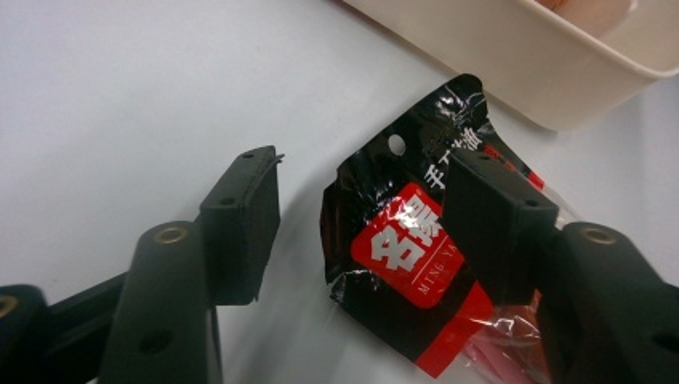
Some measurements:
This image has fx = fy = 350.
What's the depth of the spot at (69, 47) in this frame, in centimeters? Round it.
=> That's 13 cm.
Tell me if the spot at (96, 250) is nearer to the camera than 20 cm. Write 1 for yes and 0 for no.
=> 1
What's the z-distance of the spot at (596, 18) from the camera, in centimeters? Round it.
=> Its depth is about 23 cm.
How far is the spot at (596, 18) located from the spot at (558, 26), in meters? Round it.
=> Roughly 0.13 m.
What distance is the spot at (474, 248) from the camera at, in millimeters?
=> Looks like 88 mm.
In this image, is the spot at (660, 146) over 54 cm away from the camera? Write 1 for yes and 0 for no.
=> 0
